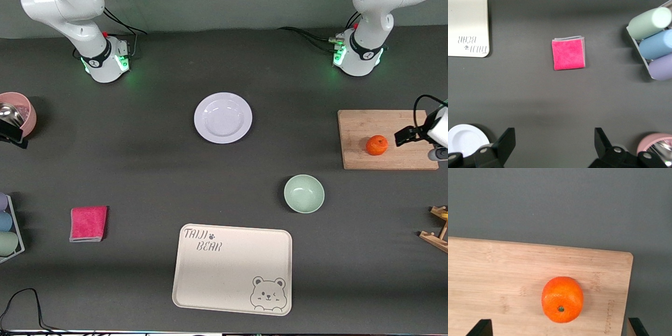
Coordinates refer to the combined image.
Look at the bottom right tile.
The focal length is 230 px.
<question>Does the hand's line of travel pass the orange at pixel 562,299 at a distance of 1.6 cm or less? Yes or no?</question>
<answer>no</answer>
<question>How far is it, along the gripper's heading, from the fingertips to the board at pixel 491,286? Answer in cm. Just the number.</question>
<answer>23.5</answer>
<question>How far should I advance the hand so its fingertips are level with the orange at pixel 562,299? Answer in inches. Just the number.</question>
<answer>7.2</answer>
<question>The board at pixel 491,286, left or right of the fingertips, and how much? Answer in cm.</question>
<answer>13.7 to the left</answer>
